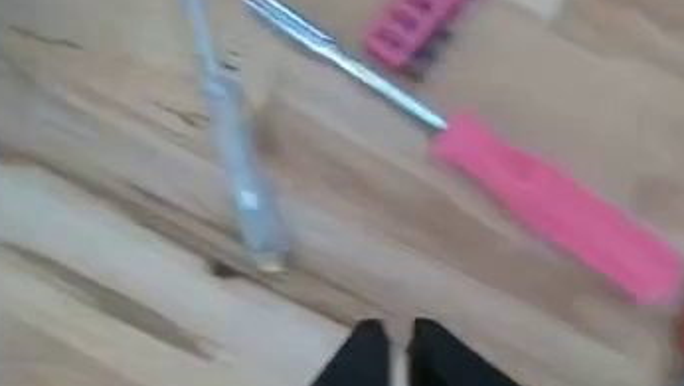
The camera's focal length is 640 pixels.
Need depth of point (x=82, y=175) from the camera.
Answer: It's roughly 9.3 inches from the lens.
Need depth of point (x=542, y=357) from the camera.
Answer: It's roughly 8.5 inches from the lens.
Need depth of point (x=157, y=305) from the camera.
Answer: It's roughly 9.0 inches from the lens.
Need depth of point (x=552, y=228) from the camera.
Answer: It's roughly 8.5 inches from the lens.
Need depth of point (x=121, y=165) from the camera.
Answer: It's roughly 9.2 inches from the lens.
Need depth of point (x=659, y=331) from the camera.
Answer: It's roughly 8.4 inches from the lens.
